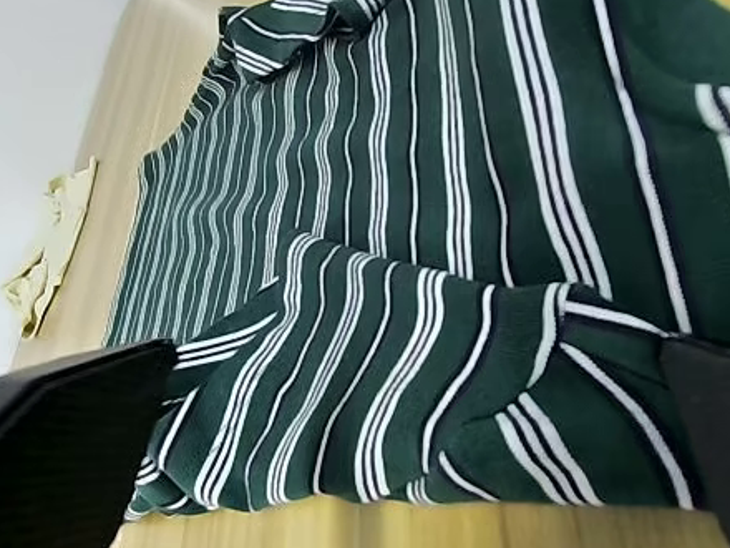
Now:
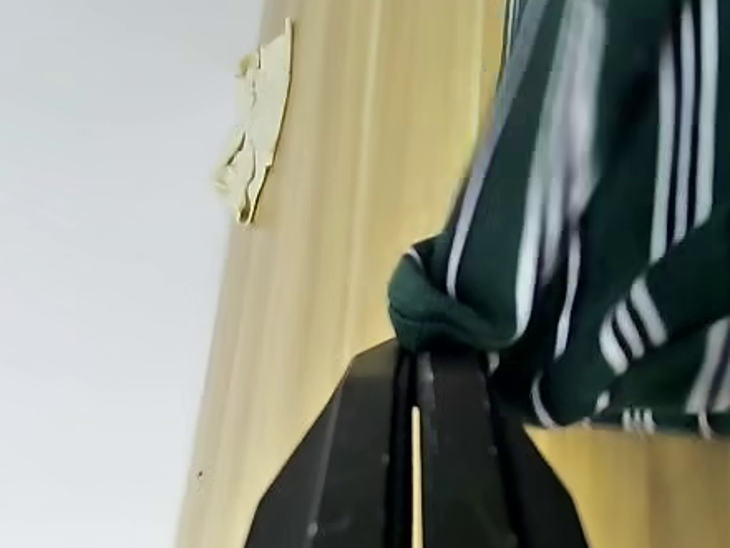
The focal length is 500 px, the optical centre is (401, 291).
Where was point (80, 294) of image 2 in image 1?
out of view
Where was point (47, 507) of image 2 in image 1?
out of view
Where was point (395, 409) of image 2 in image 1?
on the gripper
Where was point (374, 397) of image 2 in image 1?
on the gripper
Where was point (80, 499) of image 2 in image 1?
out of view
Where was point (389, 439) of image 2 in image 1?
on the gripper
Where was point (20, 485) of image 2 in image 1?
out of view
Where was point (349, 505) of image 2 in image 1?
on the gripper
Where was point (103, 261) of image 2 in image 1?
out of view
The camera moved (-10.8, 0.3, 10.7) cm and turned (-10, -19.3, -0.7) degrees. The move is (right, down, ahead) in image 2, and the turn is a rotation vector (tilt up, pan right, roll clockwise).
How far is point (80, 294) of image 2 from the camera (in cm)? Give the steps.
Same point in image 1: out of view, so can't triangulate
Depth ≈ 59.9 cm
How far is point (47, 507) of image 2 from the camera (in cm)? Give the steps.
Same point in image 1: out of view, so can't triangulate
Depth ≈ 55.5 cm
